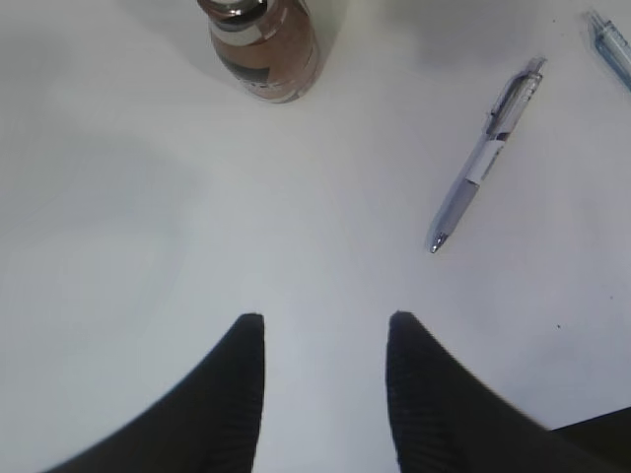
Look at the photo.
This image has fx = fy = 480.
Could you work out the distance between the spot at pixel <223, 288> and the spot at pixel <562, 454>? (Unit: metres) I'd say 0.313 m.
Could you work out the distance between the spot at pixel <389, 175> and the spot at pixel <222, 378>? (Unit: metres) I'd say 0.274 m.
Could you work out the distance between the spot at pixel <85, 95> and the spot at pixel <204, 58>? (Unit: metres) I'd say 0.093 m.
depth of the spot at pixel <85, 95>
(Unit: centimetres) The spot at pixel <85, 95> sits about 35.9 cm away.
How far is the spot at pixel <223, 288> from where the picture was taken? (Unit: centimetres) The depth is 36.1 cm.
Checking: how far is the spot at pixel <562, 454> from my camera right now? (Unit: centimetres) The camera is 6.5 cm from the spot at pixel <562, 454>.
